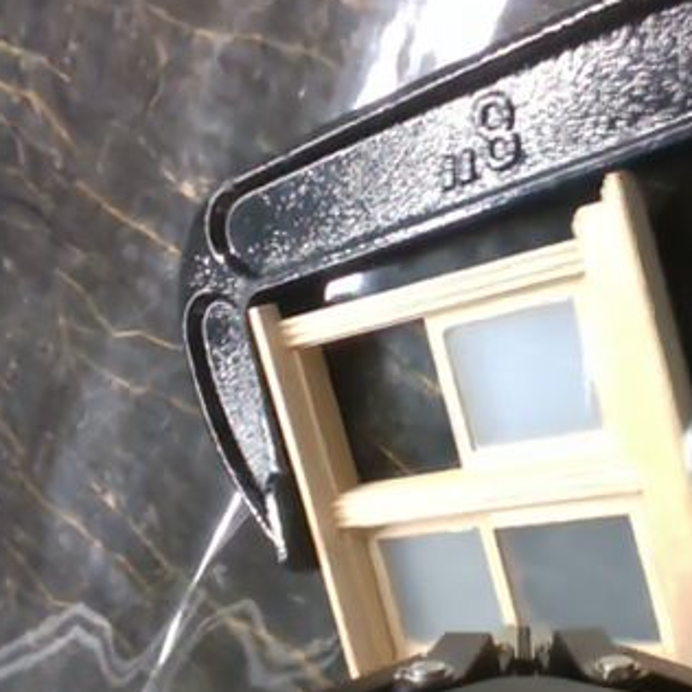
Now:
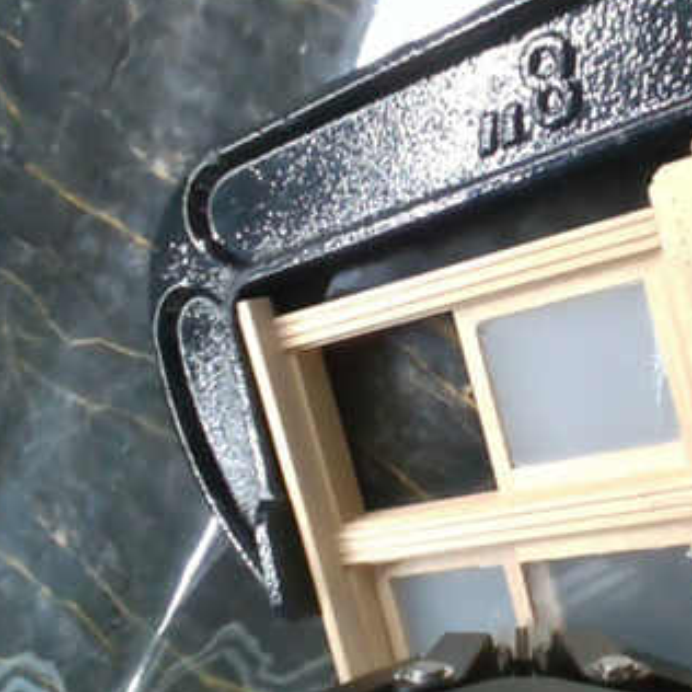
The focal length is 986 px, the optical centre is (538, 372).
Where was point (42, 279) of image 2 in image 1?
[92, 280]
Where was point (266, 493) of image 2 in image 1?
[274, 467]
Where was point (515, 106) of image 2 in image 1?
[469, 151]
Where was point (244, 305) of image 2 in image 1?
[254, 311]
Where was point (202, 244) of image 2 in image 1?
[221, 257]
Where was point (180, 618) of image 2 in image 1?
[212, 570]
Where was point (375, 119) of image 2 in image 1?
[359, 157]
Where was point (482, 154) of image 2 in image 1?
[444, 190]
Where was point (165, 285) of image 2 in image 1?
[191, 291]
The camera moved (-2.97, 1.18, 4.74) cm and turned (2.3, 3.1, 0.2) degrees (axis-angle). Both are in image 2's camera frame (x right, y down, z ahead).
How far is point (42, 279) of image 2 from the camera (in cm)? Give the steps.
Match in image 1: (92, 280)
Lens distortion: small
Without the rotation = (92, 280) rotated by (-2.3, -3.1, -0.2) degrees = (27, 320)
Parallax in y = 320 - 279 = 41 px
Pixels from centre = 320 - 372 = -52 px
Depth = (focal length × move down - pixels from centre × move ahead) / parallax = (986 × 1.18 - (-52) × 4.74) / 41 = (1163.48 - (-246.48)) / 41 = 1409.96 / 41 = 34.4 cm
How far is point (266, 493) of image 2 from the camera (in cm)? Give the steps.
Match in image 1: (274, 467)
Lens distortion: small
Without the rotation = (274, 467) rotated by (-2.3, -3.1, -0.2) degrees = (215, 510)
Parallax in x = 215 - 266 = -51 px
Pixels from centre = 215 - 538 = -323 px
Depth = (focal length × move right - pixels from centre × move ahead) / parallax = (986 × (-2.97) - (-323) × 4.74) / (-51) = (-2928.42 - (-1531.02)) / (-51) = -1397.4 / (-51) = 27.4 cm
